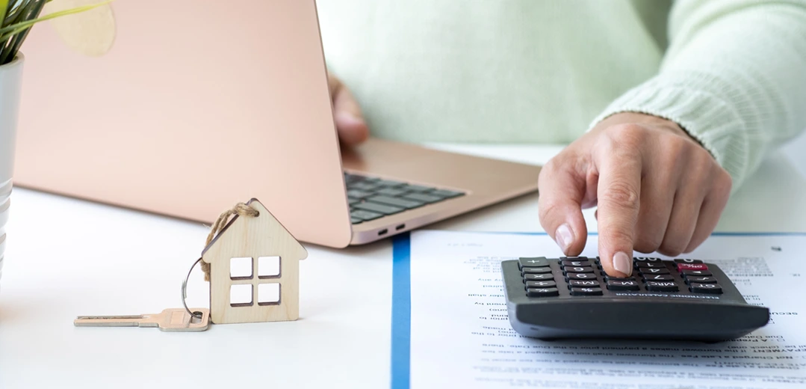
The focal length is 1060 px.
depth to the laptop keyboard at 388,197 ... 738 millimetres.
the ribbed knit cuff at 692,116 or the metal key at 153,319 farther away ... The ribbed knit cuff.
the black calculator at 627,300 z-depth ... 528 millimetres.
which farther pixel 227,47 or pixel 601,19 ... Pixel 601,19.
